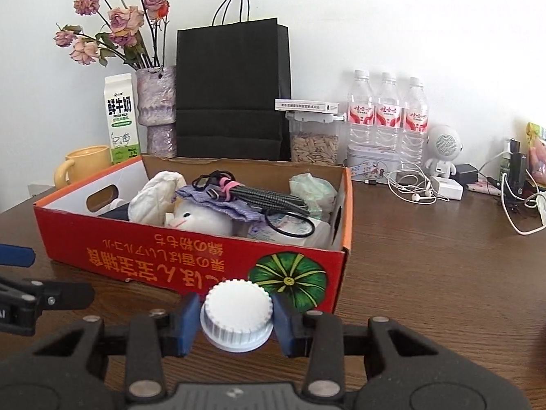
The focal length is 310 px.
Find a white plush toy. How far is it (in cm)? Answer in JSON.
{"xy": [191, 217], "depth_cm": 27.3}
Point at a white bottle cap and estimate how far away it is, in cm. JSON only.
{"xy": [236, 311], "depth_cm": 12.5}
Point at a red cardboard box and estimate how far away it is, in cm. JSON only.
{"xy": [182, 261], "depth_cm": 23.7}
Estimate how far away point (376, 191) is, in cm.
50.0
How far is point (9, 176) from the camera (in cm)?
125.1
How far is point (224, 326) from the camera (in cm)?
11.8
